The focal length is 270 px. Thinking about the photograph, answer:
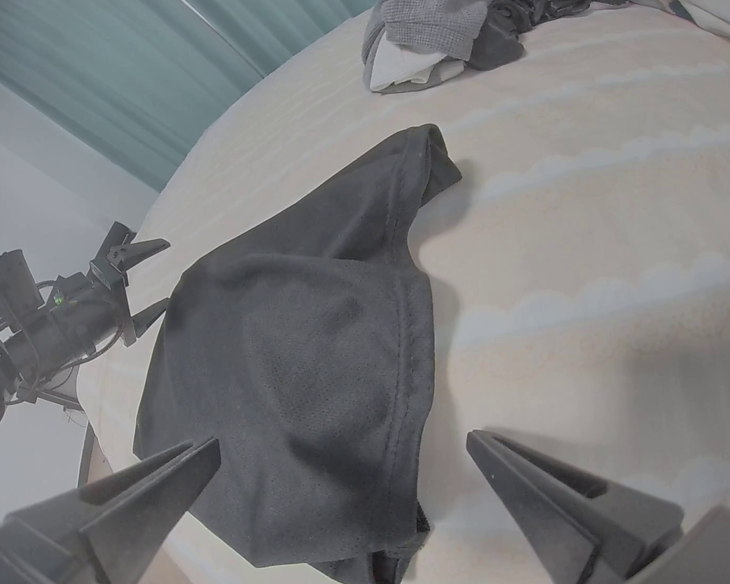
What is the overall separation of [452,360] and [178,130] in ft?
7.472

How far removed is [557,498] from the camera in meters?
0.046

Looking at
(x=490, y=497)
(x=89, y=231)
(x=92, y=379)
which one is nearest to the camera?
(x=490, y=497)

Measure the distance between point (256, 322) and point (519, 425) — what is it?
0.143 meters

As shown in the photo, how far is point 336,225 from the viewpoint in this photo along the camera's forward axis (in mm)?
152

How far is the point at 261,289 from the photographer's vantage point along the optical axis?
0.166 m

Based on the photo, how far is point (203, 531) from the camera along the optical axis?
0.131 m

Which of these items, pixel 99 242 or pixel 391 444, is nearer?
pixel 391 444

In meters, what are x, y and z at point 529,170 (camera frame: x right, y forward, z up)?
(0.094, 0.136, 0.069)

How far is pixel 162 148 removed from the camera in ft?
5.342

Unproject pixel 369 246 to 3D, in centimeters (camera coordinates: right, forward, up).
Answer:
(0.3, 14.6, 2.4)

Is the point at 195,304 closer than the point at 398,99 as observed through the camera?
Yes

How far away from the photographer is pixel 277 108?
491 mm

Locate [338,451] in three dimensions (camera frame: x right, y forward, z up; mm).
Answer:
(-10, 103, -66)

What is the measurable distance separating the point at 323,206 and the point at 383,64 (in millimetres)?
203

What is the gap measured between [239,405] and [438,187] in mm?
170

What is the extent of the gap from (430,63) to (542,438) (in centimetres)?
27.6

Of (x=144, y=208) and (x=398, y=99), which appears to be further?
(x=144, y=208)

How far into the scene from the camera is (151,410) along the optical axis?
0.199 meters

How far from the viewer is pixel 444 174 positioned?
0.145 meters

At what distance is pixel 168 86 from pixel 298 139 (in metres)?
1.790

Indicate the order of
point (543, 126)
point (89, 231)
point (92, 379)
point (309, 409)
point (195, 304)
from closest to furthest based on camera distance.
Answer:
point (309, 409), point (543, 126), point (195, 304), point (92, 379), point (89, 231)

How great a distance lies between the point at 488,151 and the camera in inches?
6.18
